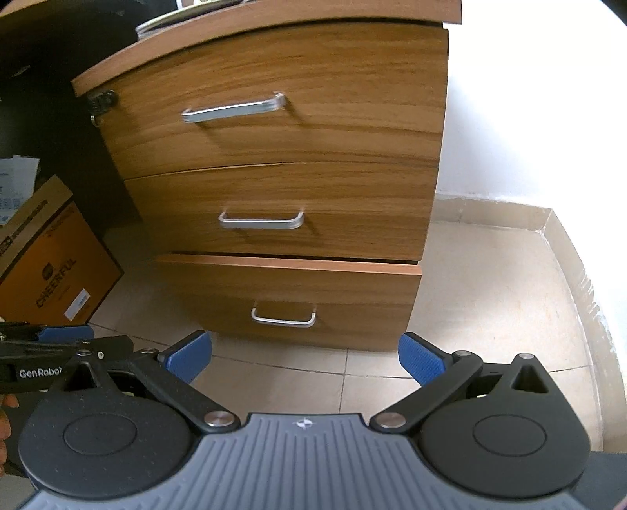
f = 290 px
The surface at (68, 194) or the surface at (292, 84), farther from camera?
Probably the surface at (68, 194).
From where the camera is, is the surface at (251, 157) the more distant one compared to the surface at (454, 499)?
yes
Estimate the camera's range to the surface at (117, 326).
74.9 centimeters, roughly.
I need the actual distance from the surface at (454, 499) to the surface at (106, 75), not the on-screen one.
Approximately 41.9 centimeters.
